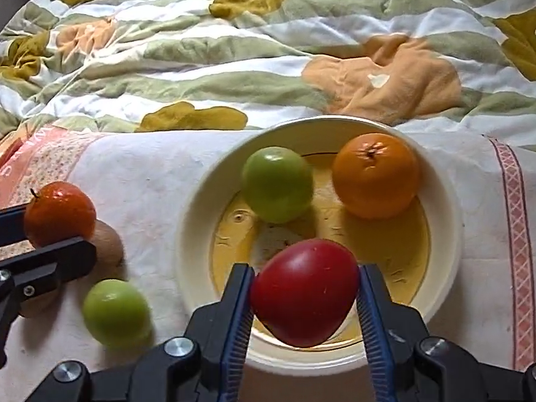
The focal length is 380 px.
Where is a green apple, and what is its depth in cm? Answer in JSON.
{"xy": [277, 177], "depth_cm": 25.2}
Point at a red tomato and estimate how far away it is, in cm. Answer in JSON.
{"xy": [304, 293], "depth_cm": 10.1}
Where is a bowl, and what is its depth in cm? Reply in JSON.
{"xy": [417, 247], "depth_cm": 24.7}
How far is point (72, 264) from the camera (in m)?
0.135
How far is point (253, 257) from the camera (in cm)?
27.0
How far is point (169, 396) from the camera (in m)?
0.061
